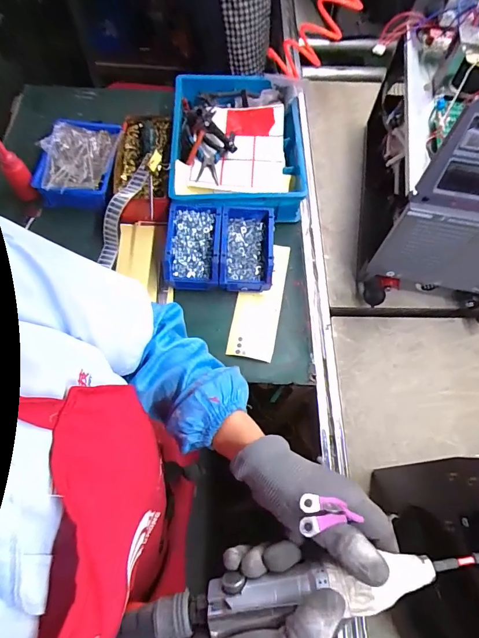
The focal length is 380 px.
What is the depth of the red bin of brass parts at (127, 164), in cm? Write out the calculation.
Endpoints: (157, 115), (150, 218)
Physical size ≈ 22.2 cm
Size in pixels = sqrt((157 - 150)^2 + (218 - 115)^2) = 103 px
Distance = focal length * physical size / size in pixels = 380 * 22.2 / 103 = 81.9 cm
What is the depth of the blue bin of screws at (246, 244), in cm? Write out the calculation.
Endpoints: (247, 207), (244, 291)
Physical size ≈ 16.6 cm
Size in pixels = sqrt((247 - 244)^2 + (291 - 207)^2) = 84 px
Distance = focal length * physical size / size in pixels = 380 * 16.6 / 84 = 75.1 cm
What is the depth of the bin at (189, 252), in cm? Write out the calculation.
Endpoints: (195, 206), (191, 290)
Physical size ≈ 16.6 cm
Size in pixels = sqrt((195 - 191)^2 + (290 - 206)^2) = 84 px
Distance = focal length * physical size / size in pixels = 380 * 16.6 / 84 = 75.1 cm
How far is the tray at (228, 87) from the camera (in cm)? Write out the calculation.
Endpoints: (237, 76), (237, 206)
Physical size ≈ 28.4 cm
Size in pixels = 206 - 76 = 130 px
Distance = focal length * physical size / size in pixels = 380 * 28.4 / 130 = 83.0 cm
